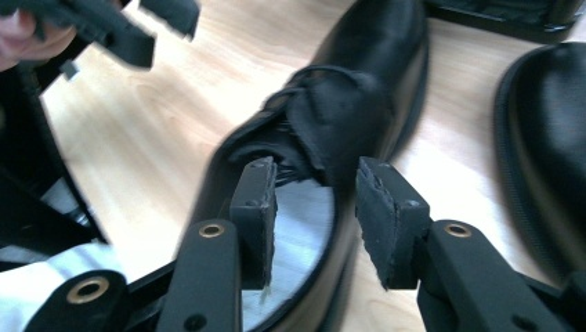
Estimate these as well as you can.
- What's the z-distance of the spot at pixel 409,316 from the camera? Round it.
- 18 cm.
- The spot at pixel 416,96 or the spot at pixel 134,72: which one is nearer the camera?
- I'd say the spot at pixel 416,96.
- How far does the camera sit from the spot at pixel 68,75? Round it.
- Approximately 44 cm.
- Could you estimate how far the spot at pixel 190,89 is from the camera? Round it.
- I'd say 33 cm.
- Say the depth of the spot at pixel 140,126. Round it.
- That's 34 cm.
